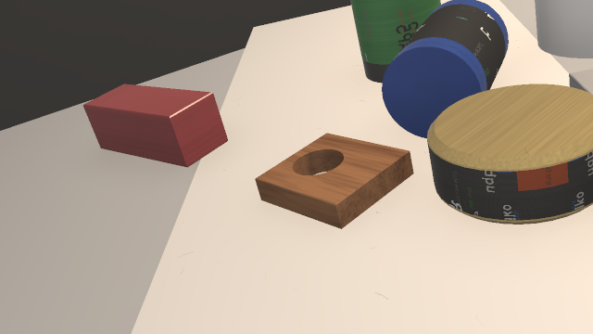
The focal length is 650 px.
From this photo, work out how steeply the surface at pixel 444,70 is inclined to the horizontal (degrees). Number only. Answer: 90
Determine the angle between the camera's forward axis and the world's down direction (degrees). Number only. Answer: 64
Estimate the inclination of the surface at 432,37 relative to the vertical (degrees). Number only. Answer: 88
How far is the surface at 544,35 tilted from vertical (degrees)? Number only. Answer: 1
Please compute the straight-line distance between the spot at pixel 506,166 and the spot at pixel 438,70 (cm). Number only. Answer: 10.0
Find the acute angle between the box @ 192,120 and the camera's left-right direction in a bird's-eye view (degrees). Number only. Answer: 40
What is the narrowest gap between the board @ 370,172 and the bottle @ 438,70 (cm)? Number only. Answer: 2.8
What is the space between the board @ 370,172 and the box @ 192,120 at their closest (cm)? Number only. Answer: 8.4
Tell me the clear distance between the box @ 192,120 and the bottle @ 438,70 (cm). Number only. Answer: 12.1
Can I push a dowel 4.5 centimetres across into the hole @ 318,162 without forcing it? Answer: no
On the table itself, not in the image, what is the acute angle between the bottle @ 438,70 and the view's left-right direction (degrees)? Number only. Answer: 65
